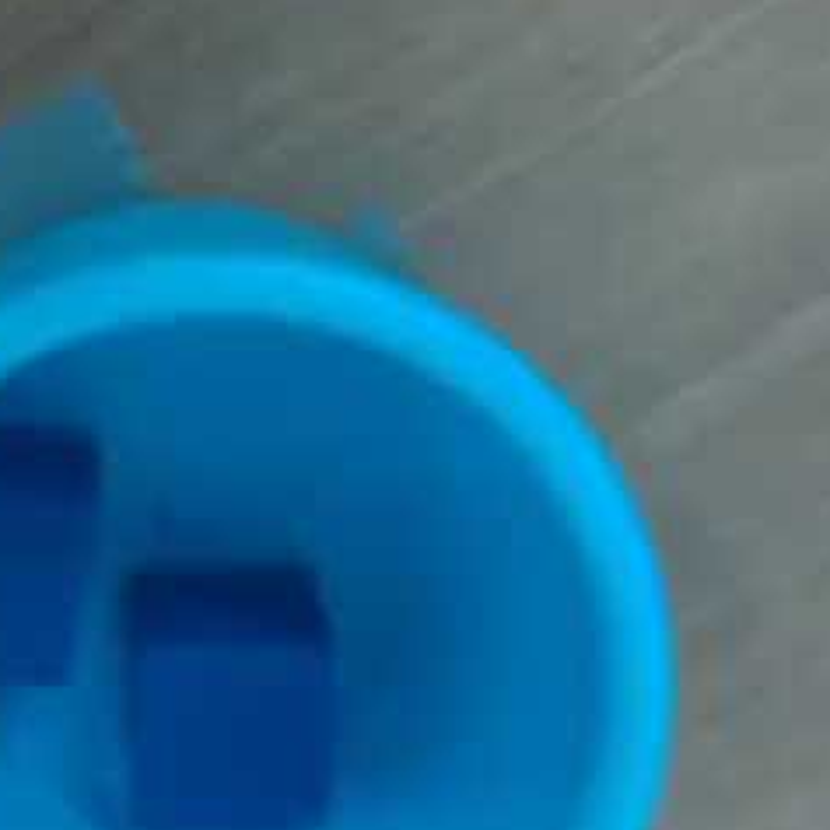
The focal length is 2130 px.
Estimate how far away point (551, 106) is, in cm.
29.0
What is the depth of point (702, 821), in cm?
31.5
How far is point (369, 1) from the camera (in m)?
0.28
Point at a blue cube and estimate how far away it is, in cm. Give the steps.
Position in the image: (225, 649)
Edge pixels: (127, 702), (334, 702)
Apparent size = 334 - 127 = 207 px
Physical size: about 2.6 cm
Depth = focal length * physical size / apparent size = 2130 * 2.6 / 207 = 26.8 cm
